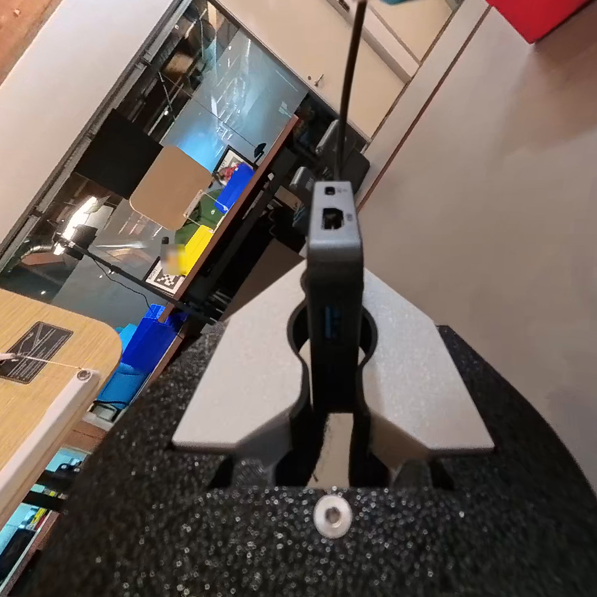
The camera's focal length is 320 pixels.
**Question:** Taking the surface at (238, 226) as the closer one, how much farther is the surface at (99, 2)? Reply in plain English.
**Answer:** Around 1.43m, I think.

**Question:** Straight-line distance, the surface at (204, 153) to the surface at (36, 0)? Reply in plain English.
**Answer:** Around 1.71m, point to point.

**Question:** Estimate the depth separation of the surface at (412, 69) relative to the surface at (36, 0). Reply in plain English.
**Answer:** The surface at (412, 69) sits 0.87m further back.

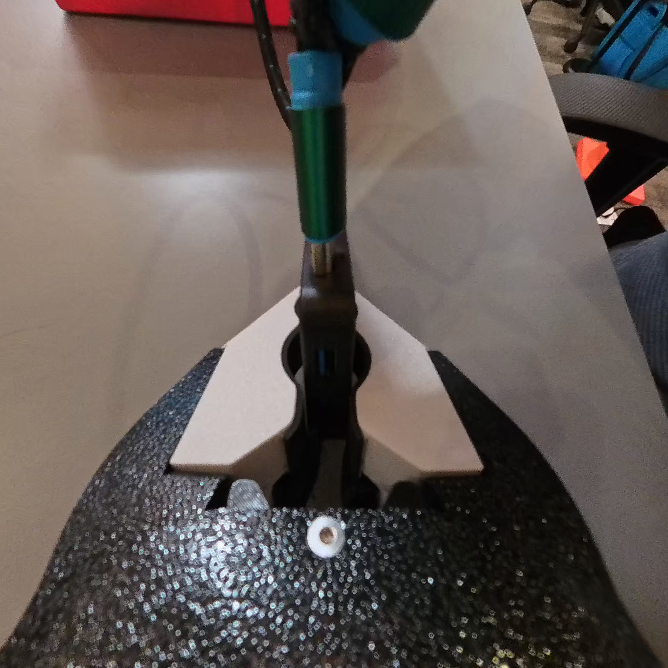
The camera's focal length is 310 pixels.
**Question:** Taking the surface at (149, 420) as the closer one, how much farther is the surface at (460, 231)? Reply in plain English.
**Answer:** Around 0.13m, I think.

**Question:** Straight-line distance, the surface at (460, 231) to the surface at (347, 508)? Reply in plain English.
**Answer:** Around 0.18m, point to point.

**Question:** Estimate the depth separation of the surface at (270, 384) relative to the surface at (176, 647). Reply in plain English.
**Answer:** The surface at (270, 384) sits 0.04m further back.

